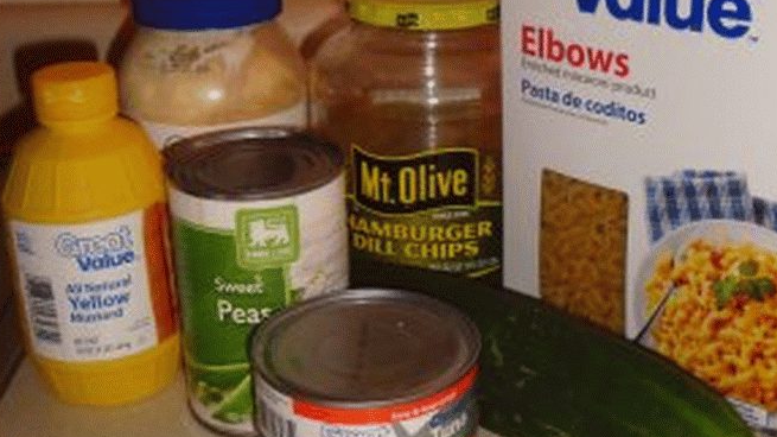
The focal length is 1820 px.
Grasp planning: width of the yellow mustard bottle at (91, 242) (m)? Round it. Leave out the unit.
0.06
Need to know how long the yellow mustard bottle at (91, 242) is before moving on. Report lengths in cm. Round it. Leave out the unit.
14
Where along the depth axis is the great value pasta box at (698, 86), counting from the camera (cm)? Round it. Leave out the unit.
73
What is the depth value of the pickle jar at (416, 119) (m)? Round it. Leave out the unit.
0.82
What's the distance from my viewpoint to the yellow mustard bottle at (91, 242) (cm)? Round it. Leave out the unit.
75
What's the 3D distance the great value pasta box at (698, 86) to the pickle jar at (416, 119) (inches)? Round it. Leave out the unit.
6
